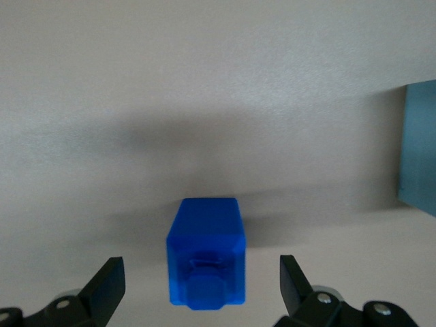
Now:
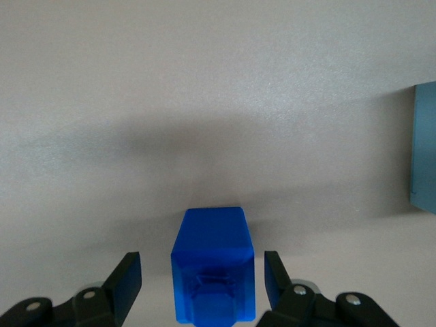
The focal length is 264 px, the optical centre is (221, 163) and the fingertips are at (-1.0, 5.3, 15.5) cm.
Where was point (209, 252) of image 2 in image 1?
[203, 237]
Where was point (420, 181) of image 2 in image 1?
[408, 178]
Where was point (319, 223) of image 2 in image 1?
[311, 215]
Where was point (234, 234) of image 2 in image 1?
[228, 222]
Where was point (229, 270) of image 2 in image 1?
[221, 255]
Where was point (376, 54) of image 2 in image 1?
[370, 53]
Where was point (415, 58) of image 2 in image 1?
[407, 58]
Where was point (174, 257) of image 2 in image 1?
[169, 242]
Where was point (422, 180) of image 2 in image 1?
[410, 177]
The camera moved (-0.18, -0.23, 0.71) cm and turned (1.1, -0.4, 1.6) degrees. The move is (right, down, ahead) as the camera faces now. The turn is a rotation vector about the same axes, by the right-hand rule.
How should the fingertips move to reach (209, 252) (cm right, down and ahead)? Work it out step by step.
Match in image 1: (203, 237)
Lens distortion: small
Without the rotation = (203, 237) rotated by (-1.1, 0.4, -1.6) degrees = (207, 243)
Parallax in y = 243 − 252 = -9 px, too small to triangulate
Depth ≈ 14.6 cm
Right of the camera = (x − centre x) × depth ÷ focal length = (209 − 221) × 14.6 ÷ 264 = -0.7 cm
Down from the camera = (y − centre y) × depth ÷ focal length = (252 − 163) × 14.6 ÷ 264 = 4.9 cm
From the fingertips = (right, down, depth) − fingertips = (-0.7, 4.9, 14.6) − (-1.0, 5.3, 15.5) = (0.3, -0.4, -0.9) cm
Would the fingertips close on that exact spot? yes
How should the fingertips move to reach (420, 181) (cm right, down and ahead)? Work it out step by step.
Match in image 1: (408, 178)
Lens distortion: small
Without the rotation = (408, 178) rotated by (-1.1, 0.4, -1.6) degrees = (411, 178)
Parallax in x = 411 − 420 = -9 px, too small to triangulate
Depth ≈ 19.1 cm
Right of the camera ≈ 14.7 cm
Down from the camera ≈ 1.3 cm
From the fingertips = (right, down, depth) − fingertips = (14.7, 1.3, 19.1) − (-1.0, 5.3, 15.5) = (15.7, -4.0, 3.6) cm
Would the fingertips close on that exact spot? no
